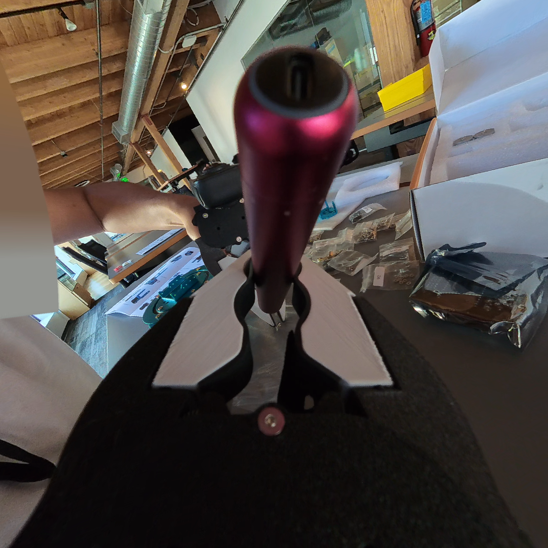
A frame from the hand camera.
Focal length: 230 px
Behind the point at (216, 294), at a greater camera distance, sits the point at (293, 3), by 3.62 m.
The photo places the point at (111, 206) at a depth of 0.37 m.
Comparing the point at (429, 27) with the point at (106, 42), the object at greater depth is the point at (106, 42).
Between the point at (500, 209) and the point at (288, 32), the one more in the foreground is the point at (500, 209).
Between the point at (500, 209) and the point at (288, 32), the distance is 5.54 m.
The distance separating the point at (429, 27) and the point at (293, 3) is roughly 3.28 m.
